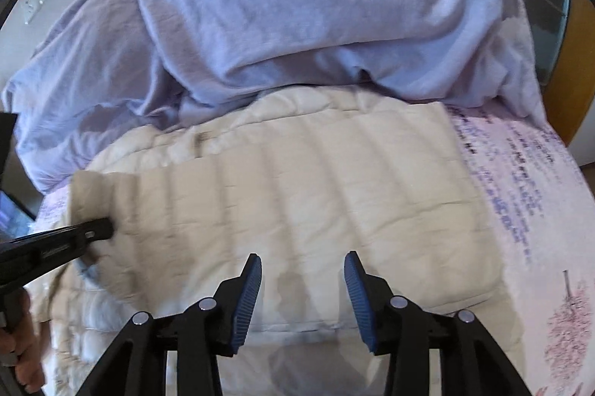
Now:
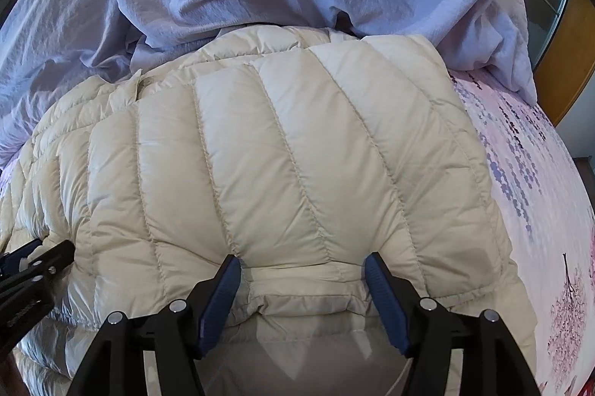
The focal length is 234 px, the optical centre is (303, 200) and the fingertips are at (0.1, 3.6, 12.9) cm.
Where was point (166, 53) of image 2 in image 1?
[214, 109]
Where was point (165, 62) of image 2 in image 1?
[214, 118]
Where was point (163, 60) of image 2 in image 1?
[212, 115]
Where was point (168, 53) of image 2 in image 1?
[216, 109]
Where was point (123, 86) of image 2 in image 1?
[182, 141]
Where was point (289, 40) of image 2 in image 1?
[322, 102]
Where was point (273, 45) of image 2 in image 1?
[309, 107]
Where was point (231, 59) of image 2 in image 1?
[276, 120]
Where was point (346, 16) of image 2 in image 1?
[367, 72]
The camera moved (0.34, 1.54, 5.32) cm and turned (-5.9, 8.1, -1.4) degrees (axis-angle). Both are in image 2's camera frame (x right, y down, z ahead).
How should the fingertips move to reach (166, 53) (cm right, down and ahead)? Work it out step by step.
Match in image 1: (214, 109)
Lens distortion: too large to triangulate
Estimated depth ≈ 19.3 cm
Right of the camera ≈ -15.5 cm
Down from the camera ≈ -16.7 cm
From the fingertips = (right, down, depth) - fingertips = (-15.5, -16.7, 19.3) - (0.1, 3.6, 12.9) = (-15.6, -20.3, 6.4) cm
Between the fingers? no
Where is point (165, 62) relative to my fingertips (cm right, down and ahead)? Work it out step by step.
Match in image 1: (214, 118)
Lens distortion: too large to triangulate
Estimated depth ≈ 19.8 cm
Right of the camera ≈ -15.7 cm
Down from the camera ≈ -15.8 cm
From the fingertips = (right, down, depth) - fingertips = (-15.7, -15.8, 19.8) - (0.1, 3.6, 12.9) = (-15.8, -19.4, 6.9) cm
Between the fingers? no
